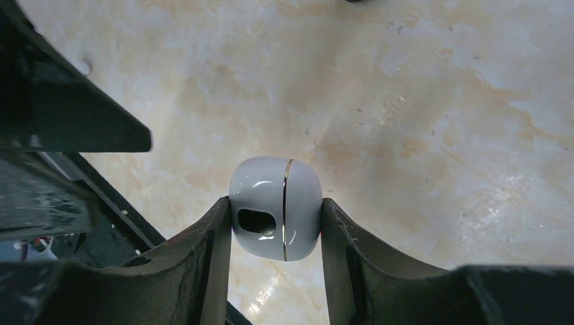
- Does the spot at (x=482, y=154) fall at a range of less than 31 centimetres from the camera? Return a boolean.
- true
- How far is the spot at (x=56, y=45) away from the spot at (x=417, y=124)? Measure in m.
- 0.388 metres
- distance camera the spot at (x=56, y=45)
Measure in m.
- 0.327 metres
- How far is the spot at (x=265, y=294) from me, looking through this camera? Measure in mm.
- 255 millimetres
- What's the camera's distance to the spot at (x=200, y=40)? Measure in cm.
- 24.4 centimetres
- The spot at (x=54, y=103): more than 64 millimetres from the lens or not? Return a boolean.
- true
